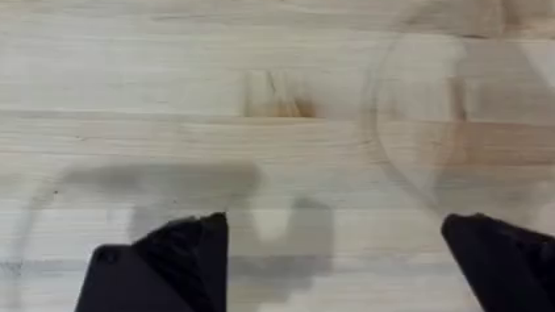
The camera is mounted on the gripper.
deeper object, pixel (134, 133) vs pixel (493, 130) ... pixel (493, 130)
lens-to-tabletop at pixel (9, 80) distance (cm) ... 42.4
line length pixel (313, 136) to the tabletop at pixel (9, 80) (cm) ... 29.3
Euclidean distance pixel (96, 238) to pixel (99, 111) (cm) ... 12.0
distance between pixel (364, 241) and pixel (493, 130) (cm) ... 18.4
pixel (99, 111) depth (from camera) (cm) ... 44.1
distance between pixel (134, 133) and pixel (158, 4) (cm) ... 12.7
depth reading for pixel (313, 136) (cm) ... 48.9
